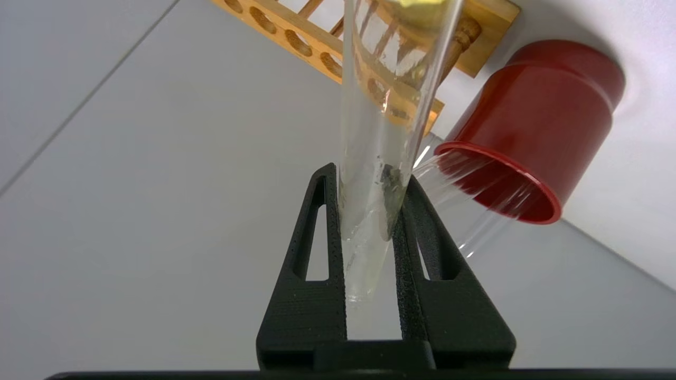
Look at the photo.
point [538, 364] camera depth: 0.37 metres
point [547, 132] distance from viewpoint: 0.18 metres
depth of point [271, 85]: 0.44 metres
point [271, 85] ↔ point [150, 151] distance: 0.18 metres
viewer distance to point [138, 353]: 0.40 metres
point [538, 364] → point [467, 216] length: 0.18 metres
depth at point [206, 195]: 0.42 metres
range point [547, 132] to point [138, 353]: 0.46 metres
